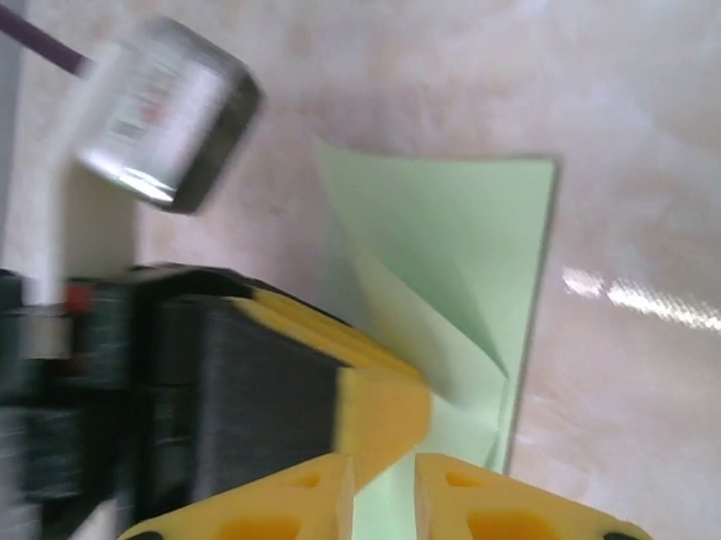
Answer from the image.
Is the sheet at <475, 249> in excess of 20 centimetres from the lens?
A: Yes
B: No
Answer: B
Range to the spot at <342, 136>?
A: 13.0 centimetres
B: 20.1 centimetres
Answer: B
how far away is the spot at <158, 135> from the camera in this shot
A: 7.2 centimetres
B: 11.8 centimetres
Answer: B
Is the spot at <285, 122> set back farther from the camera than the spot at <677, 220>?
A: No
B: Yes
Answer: B
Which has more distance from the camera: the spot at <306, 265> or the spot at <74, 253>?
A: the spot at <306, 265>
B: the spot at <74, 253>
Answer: A
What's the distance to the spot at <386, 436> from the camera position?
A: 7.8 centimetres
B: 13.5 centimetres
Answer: B
